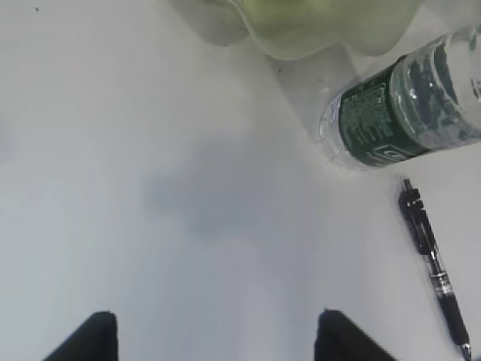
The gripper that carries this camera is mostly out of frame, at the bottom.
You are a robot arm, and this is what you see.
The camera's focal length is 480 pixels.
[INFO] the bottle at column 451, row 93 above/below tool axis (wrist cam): up by 44 mm
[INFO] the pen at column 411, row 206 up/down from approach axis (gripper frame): down by 47 mm
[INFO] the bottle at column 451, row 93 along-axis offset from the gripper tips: 153 mm
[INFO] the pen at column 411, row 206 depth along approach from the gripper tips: 241 mm
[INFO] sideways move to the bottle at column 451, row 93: right by 119 mm
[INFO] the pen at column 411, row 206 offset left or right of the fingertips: right by 147 mm
